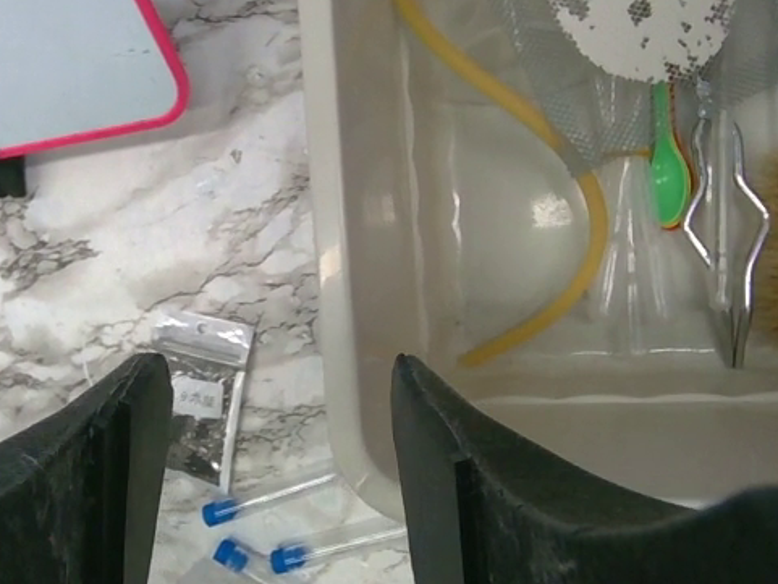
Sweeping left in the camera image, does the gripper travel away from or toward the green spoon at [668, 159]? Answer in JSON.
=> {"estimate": "away from"}
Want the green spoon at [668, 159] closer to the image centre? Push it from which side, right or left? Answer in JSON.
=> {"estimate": "right"}
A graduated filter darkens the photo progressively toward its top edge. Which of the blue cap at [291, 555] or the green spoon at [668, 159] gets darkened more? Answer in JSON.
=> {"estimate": "the green spoon"}
